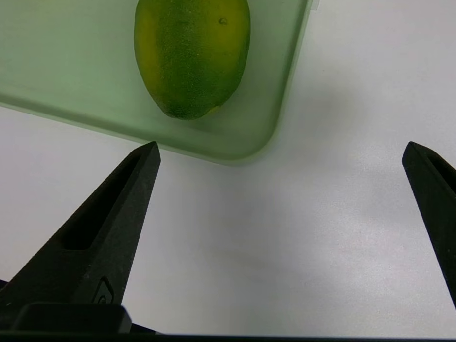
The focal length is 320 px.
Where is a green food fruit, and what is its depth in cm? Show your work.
Position in the image: (192, 26)
Edge pixels: (135, 53), (247, 53)
Apparent size = 247 - 135 = 112 px
Actual size: about 5.7 cm
Distance = focal length * actual size / apparent size = 320 * 5.7 / 112 = 16.3 cm
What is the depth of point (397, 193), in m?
0.21
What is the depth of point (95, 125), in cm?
23.0
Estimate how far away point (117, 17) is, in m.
0.22
